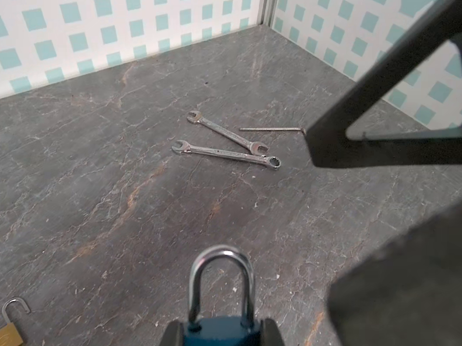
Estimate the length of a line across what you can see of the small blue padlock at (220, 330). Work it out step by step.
True span ~ 2.3 cm
Endpoints: (184, 330), (259, 331)
Span in pixels = sqrt((259 - 184)**2 + (331 - 330)**2) = 75 px
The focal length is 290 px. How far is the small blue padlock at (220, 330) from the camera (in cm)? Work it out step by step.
Distance = focal length * true span / span in pixels = 290 * 2.3 / 75 = 8.9 cm
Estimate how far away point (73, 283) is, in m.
0.315
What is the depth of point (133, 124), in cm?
48.0
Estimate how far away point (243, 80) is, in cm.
58.6
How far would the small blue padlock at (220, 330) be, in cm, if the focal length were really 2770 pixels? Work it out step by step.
Distance = focal length * true span / span in pixels = 2770 * 2.3 / 75 = 84.9 cm
